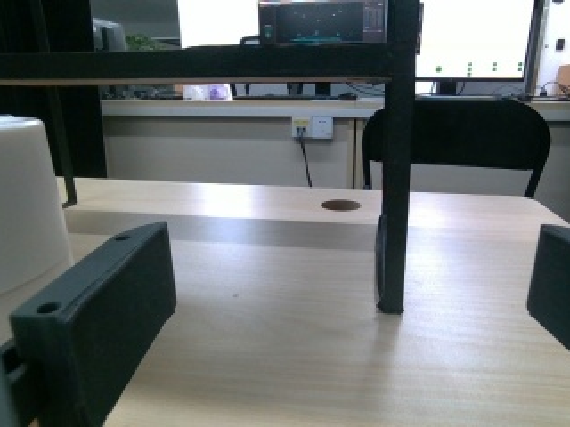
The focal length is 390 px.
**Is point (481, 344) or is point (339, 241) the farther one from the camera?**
Point (339, 241)

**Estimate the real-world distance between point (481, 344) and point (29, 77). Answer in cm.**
41.8 centimeters

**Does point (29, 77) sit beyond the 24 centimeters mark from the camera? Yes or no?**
Yes

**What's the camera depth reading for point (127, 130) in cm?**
184.5 centimeters

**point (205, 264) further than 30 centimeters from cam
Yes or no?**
Yes

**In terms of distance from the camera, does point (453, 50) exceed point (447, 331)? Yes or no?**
Yes

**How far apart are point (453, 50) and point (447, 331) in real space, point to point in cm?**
171.4 centimeters

